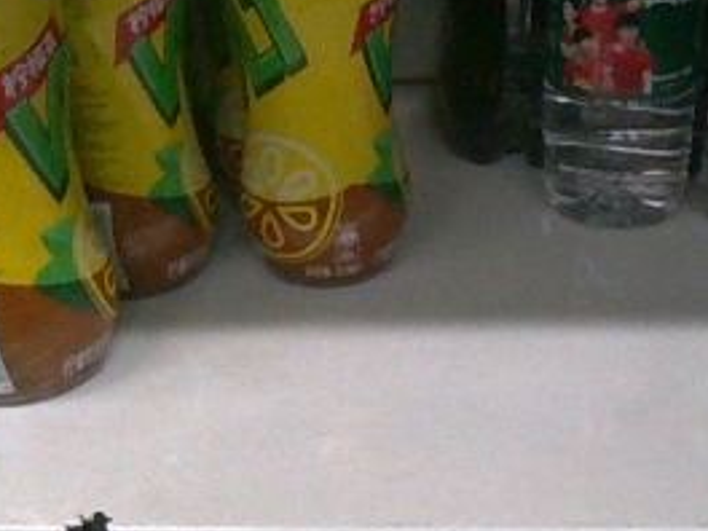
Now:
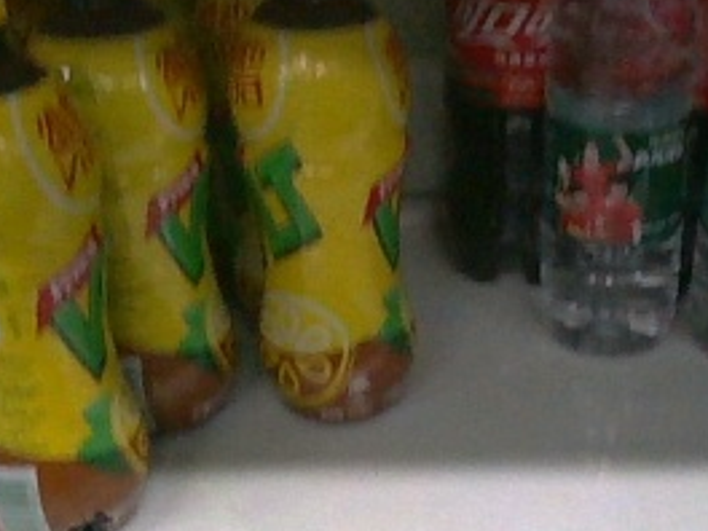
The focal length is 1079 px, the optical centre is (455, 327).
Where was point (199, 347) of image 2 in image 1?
[174, 194]
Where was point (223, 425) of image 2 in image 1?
[201, 288]
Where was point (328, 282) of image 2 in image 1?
[314, 120]
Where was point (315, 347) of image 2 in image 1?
[300, 193]
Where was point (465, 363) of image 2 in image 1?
[462, 233]
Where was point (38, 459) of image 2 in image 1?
out of view
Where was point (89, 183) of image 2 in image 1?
out of view
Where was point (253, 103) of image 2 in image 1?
out of view
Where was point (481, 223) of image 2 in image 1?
[479, 96]
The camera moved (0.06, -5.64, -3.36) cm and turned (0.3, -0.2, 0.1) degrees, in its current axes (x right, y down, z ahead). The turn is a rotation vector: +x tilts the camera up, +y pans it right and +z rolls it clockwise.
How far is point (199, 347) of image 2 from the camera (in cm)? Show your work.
In image 1: (174, 194)
Lens distortion: small
Corrected for the turn = (174, 194) rotated by (-0.3, 0.2, -0.1) degrees = (178, 200)
Shift in y = 200 - 347 = -147 px
Pixels from centre = 200 - 327 = -127 px
Depth = (focal length × move down - pixels from centre × move ahead) / shift = (1079 × (-5.64) - (-127) × (-3.36)) / (-147) = (-6085.56 - 426.72) / (-147) = -6512.28 / (-147) = 44.3 cm
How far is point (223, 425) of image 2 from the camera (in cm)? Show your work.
In image 1: (201, 288)
Lens distortion: small
Corrected for the turn = (201, 288) rotated by (-0.3, 0.2, -0.1) degrees = (205, 294)
Shift in y = 294 - 425 = -131 px
Pixels from centre = 294 - 327 = -33 px
Depth = (focal length × move down - pixels from centre × move ahead) / shift = (1079 × (-5.64) - (-33) × (-3.36)) / (-131) = (-6085.56 - 110.88) / (-131) = -6196.44 / (-131) = 47.3 cm
